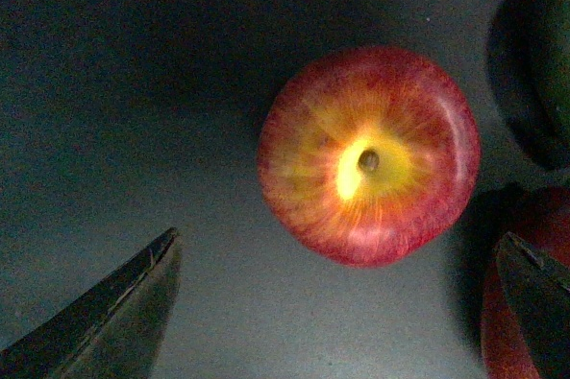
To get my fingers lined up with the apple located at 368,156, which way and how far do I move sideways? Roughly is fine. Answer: right 0.01 m
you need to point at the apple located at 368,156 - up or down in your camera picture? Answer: up
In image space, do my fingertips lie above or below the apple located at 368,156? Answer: below
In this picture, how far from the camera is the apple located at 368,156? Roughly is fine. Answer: 0.12 m
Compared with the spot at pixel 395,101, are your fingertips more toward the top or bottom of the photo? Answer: bottom
